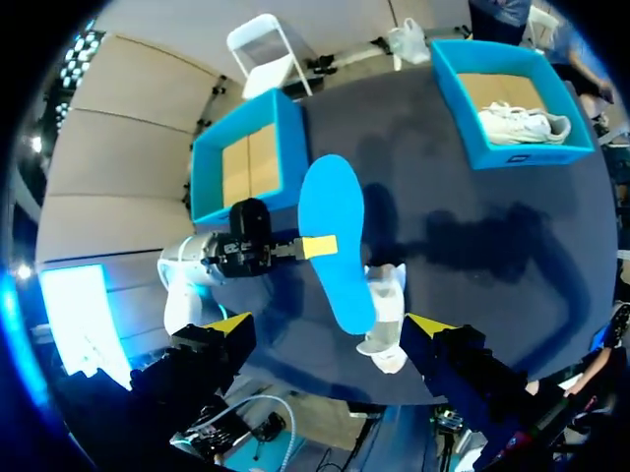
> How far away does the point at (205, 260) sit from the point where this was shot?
~25.9 cm
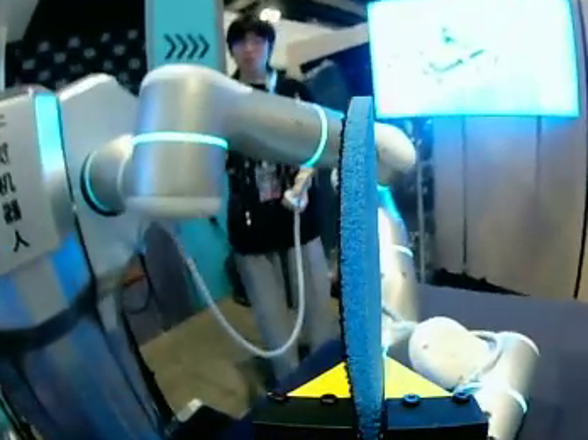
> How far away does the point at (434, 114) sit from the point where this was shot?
~163.5 cm
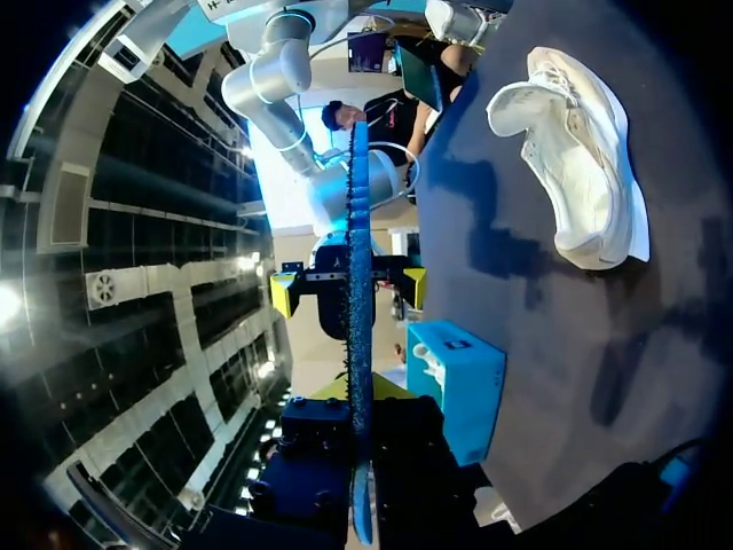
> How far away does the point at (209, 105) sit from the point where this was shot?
~352.1 cm
